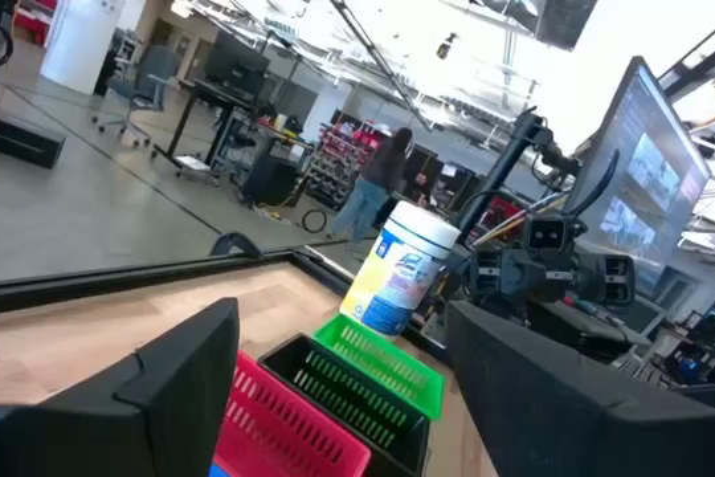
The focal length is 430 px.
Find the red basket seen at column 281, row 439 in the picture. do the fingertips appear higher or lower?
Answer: higher
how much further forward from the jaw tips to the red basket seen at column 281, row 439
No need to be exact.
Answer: 168 mm
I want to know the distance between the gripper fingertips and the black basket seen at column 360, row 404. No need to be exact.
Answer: 379 mm
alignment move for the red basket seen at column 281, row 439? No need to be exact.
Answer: left by 29 mm; down by 206 mm
